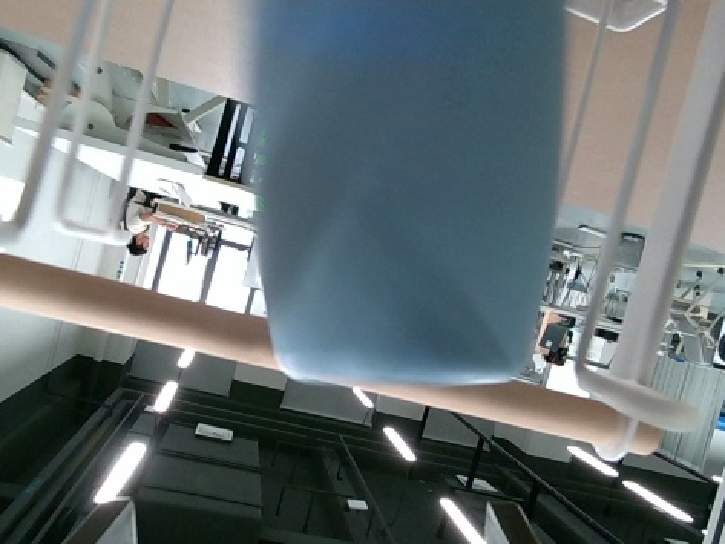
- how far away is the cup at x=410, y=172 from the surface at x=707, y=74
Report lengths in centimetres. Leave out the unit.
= 11.8
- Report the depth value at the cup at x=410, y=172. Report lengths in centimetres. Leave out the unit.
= 10.7
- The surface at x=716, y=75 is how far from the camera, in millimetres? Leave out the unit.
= 167
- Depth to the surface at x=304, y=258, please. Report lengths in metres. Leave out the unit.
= 0.114
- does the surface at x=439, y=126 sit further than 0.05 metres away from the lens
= yes
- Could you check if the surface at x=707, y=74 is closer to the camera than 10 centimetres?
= no
